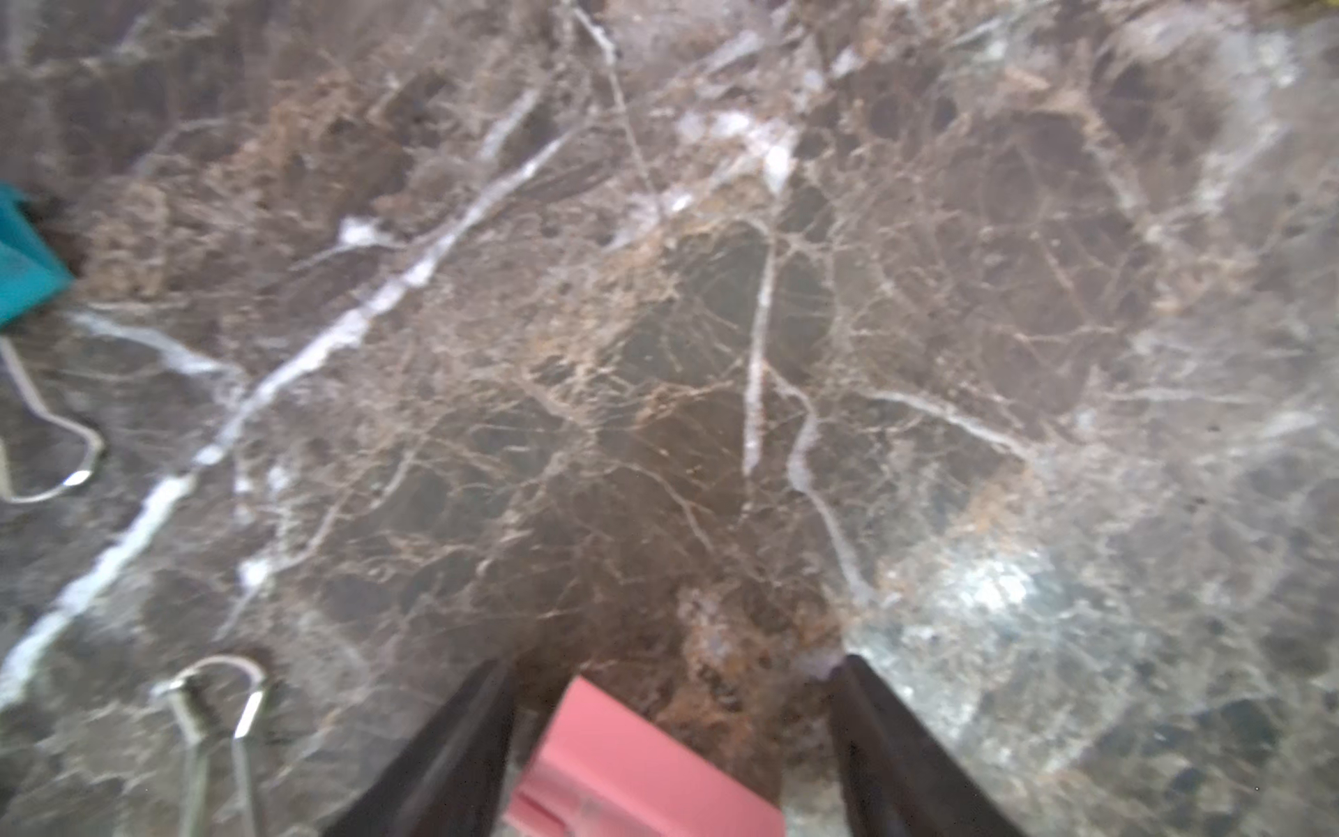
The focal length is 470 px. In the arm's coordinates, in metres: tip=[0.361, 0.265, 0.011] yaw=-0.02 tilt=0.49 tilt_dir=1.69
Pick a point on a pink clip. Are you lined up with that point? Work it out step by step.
Pink clip: at (631, 759)
Going straight down, the gripper lands at: (668, 678)
Gap right in the picture: about -0.006 m
Gap up in the picture: about -0.008 m
Picture right, in the arm's axes = (cos(yaw), sin(yaw)) = (cos(-0.02), sin(-0.02)) = (1.000, -0.020)
Picture up, in the arm's axes = (-sin(yaw), cos(yaw)) = (0.020, 1.000)
Move = gap right * picture right + gap up * picture up = -0.006 * (1.000, -0.020) + (-0.008) * (0.020, 1.000) = (-0.006, -0.008) m
Goal = tip + move = (0.361, 0.265) + (-0.006, -0.008) = (0.355, 0.257) m
Length of the move = sqrt((-0.006)^2 + (-0.008)^2) = 0.010 m
Lined up (within 0.02 m)? 0.010 < 0.02, so yes
